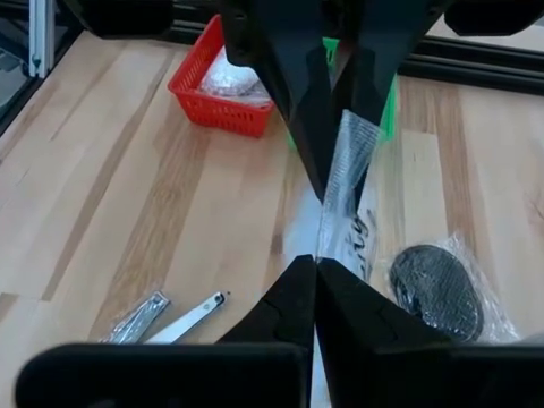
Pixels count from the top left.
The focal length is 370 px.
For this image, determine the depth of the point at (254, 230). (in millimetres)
362 mm

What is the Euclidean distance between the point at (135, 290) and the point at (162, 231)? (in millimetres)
61 mm

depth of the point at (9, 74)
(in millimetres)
467 mm

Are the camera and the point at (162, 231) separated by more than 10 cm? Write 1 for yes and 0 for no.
1

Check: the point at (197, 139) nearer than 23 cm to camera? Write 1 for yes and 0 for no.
0

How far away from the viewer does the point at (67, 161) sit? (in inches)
15.7 in

